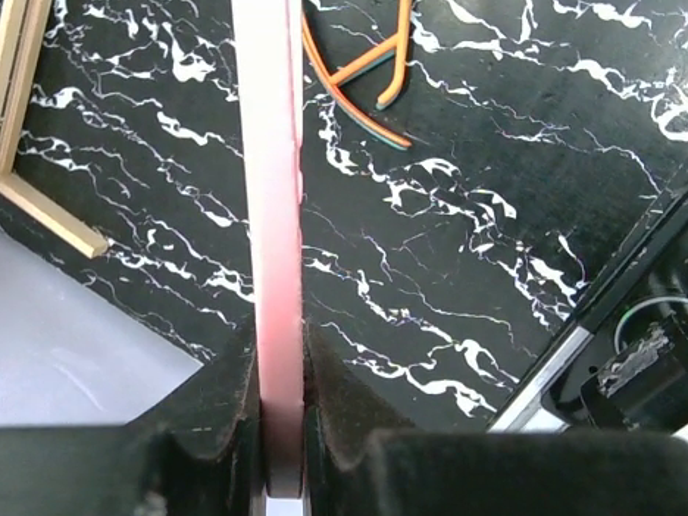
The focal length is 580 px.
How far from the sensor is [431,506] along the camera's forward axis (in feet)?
0.105

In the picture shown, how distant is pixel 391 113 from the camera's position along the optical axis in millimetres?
430

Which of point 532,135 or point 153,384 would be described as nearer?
point 532,135

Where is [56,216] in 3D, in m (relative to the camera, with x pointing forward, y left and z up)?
(0.540, 0.281, 0.040)

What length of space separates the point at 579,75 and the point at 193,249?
0.339m

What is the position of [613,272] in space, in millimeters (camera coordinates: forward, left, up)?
(420, -188, -10)

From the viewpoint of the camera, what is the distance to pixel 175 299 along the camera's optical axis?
546 mm

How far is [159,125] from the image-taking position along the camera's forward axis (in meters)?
0.491

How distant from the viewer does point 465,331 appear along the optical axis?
1.532 ft

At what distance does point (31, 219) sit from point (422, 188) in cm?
40.5

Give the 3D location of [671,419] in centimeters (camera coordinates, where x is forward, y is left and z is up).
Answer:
(28.4, -15.4, -7.6)

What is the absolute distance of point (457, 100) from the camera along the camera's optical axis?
0.413 metres

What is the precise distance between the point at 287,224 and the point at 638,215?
14.93 inches

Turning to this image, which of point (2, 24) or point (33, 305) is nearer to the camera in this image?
point (2, 24)

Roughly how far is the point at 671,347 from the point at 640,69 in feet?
0.594

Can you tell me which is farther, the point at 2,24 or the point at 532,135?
the point at 2,24

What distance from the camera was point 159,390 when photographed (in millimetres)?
547

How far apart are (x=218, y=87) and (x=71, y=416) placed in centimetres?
30.7

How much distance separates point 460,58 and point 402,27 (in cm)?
4.6

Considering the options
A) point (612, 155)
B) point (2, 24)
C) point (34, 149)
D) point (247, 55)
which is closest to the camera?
point (247, 55)

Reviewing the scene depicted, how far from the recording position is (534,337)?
451mm

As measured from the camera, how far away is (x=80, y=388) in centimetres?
50.2

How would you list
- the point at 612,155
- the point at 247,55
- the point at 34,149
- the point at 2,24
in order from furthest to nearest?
the point at 34,149
the point at 2,24
the point at 612,155
the point at 247,55
